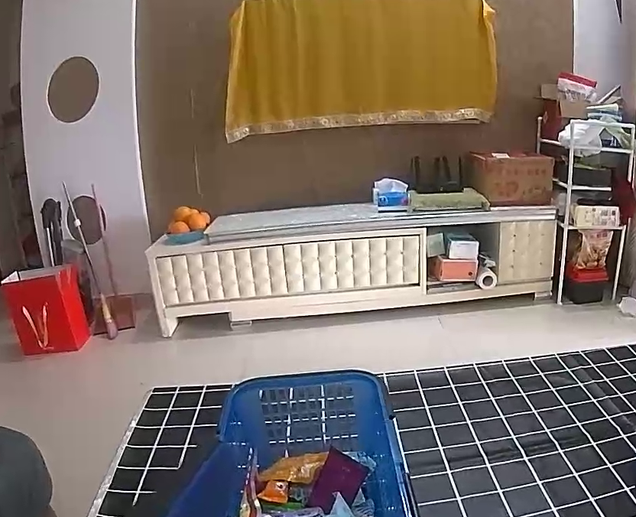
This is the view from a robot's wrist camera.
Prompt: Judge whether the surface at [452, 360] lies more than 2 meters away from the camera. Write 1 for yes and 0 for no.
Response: 0

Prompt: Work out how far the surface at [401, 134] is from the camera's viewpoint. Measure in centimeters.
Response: Estimated at 201.4 centimeters.

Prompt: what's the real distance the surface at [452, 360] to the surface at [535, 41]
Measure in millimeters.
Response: They're about 1516 millimeters apart.

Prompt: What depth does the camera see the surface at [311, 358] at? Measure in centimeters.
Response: The depth is 165.4 centimeters.

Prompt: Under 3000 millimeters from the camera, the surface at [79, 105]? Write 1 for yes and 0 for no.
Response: 1

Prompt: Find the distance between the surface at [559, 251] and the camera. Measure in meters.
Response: 1.826 meters or so.

